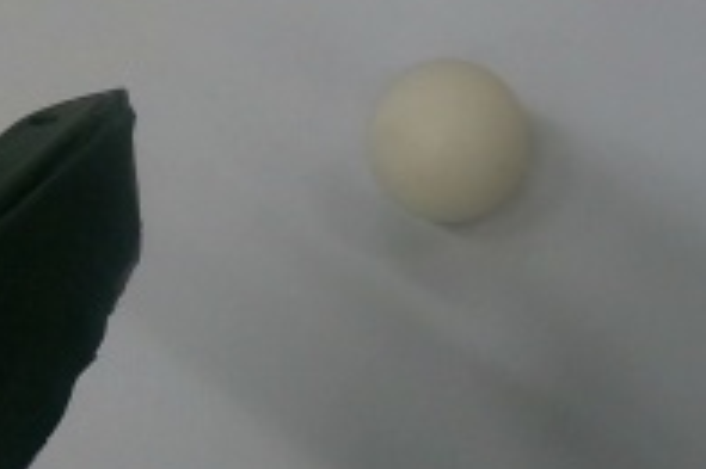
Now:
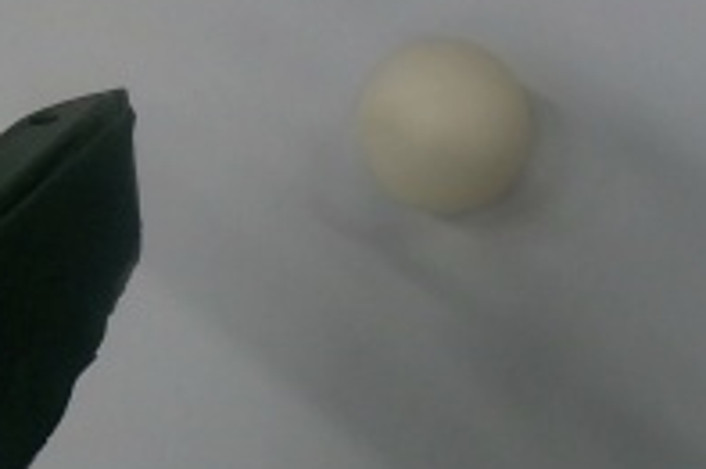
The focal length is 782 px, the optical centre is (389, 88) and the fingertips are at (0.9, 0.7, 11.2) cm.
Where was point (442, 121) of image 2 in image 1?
[448, 134]
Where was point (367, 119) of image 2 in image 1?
[377, 134]
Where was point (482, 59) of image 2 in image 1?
[488, 80]
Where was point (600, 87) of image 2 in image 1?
[599, 109]
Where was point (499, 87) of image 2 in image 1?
[504, 105]
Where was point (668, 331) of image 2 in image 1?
[674, 334]
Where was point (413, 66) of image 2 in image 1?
[423, 83]
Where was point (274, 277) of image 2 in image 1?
[285, 286]
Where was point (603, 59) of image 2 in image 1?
[601, 83]
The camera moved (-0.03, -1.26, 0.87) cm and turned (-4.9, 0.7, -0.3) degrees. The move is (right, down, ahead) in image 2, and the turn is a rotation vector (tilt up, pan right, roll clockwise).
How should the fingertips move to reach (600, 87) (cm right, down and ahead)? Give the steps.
Match in image 1: (599, 109)
Lens distortion: small
With the camera's turn undone = (599, 109) rotated by (4.9, -0.7, 0.3) degrees = (589, 43)
Parallax in y = 43 − 87 = -44 px
Pixels from centre = 43 − 88 = -45 px
Depth = (focal length × move down − pixels from centre × move ahead) / parallax = (782 × (-1.26) − (-45) × 0.87) / (-44) = (-985.32 − (-39.15)) / (-44) = -946.17 / (-44) = 21.5 cm
Right of the camera = (x − centre x) × depth / focal length = (600 − 389) × 21.5 / 782 = 5.8 cm
Down from the camera = (y − centre y) × depth / focal length = (87 − 88) × 21.5 / 782 = 0.0 cm
Offset = (right, down, depth) − fingertips = (5.8, 0.0, 21.5) − (0.9, 0.7, 11.2) = (4.9, -0.7, 10.3) cm
Between the fingers? no
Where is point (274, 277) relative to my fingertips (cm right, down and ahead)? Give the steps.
Match in image 1: (285, 286)
Lens distortion: small
With the camera's turn undone = (285, 286) rotated by (4.9, -0.7, 0.3) degrees = (276, 216)
Parallax in y = 216 − 277 = -61 px
Pixels from centre = 216 − 88 = 128 px
Depth = (focal length × move down − pixels from centre × move ahead) / parallax = (782 × (-1.26) − 128 × 0.87) / (-61) = (-985.32 − 111.36) / (-61) = -1096.68 / (-61) = 18.0 cm
Right of the camera = (x − centre x) × depth / focal length = (274 − 389) × 18.0 / 782 = -2.6 cm
Down from the camera = (y − centre y) × depth / focal length = (277 − 88) × 18.0 / 782 = 4.4 cm
Offset = (right, down, depth) − fingertips = (-2.6, 4.4, 18.0) − (0.9, 0.7, 11.2) = (-3.5, 3.7, 6.8) cm
Between the fingers? no
